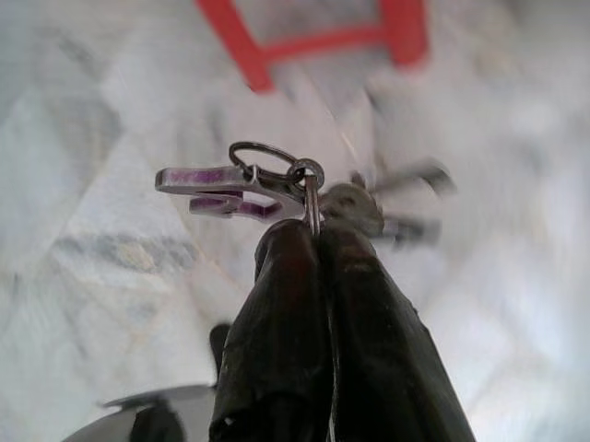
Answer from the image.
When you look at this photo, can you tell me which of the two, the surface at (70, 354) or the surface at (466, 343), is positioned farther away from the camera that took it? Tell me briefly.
It's the surface at (70, 354).
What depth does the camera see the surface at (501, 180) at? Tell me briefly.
Close to 0.611 meters.
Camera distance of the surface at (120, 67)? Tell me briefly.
0.859 meters from the camera.
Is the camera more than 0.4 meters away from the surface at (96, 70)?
Yes
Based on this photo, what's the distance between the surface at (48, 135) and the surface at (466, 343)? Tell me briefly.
The distance is about 1.024 meters.
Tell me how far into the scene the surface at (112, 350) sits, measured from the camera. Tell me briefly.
0.822 meters.
